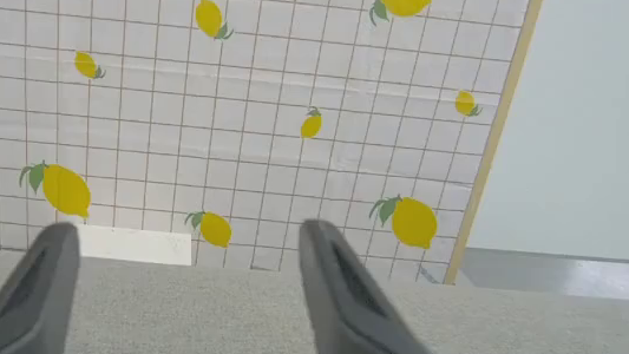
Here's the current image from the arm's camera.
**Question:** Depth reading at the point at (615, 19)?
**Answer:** 121.3 cm

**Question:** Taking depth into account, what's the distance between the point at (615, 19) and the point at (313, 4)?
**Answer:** 62.6 cm

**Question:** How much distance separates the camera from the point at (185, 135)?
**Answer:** 92.0 cm

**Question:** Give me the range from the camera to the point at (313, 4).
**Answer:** 89.3 cm

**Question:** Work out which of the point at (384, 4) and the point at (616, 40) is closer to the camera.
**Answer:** the point at (384, 4)

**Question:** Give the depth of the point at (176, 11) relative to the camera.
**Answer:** 85.0 cm

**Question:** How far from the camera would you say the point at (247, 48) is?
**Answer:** 89.4 cm

